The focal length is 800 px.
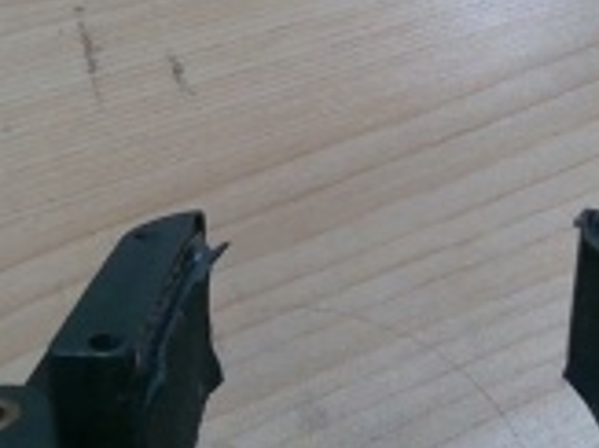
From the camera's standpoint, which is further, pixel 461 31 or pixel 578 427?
pixel 461 31

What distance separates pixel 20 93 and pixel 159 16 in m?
0.04

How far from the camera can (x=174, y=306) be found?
84mm

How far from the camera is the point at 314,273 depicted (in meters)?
0.17

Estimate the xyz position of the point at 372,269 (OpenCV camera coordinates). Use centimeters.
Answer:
(1.5, 1.0, 16.6)

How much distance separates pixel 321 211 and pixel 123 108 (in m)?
0.06

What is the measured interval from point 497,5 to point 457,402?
114 mm

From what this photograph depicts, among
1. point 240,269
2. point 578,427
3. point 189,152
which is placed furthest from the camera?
point 189,152

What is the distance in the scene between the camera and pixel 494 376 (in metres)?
0.15

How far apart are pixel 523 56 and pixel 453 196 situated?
0.05 meters

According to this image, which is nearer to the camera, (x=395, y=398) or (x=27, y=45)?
(x=395, y=398)

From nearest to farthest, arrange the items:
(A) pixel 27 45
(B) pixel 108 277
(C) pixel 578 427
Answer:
(B) pixel 108 277 → (C) pixel 578 427 → (A) pixel 27 45

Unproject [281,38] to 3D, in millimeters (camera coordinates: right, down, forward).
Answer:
(-5, -49, 211)

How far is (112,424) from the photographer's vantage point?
0.237 feet

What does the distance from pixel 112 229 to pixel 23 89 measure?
0.183 feet

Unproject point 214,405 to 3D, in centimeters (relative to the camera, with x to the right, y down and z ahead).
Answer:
(-1.6, 3.4, 15.1)

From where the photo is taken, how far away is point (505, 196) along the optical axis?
0.571ft

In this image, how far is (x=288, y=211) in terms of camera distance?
0.18 m

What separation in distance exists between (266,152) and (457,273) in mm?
54

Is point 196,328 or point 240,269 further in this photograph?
point 240,269

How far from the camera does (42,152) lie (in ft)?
0.64

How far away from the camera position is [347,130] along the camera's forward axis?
0.19 metres

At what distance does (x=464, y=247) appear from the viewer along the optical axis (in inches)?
6.58
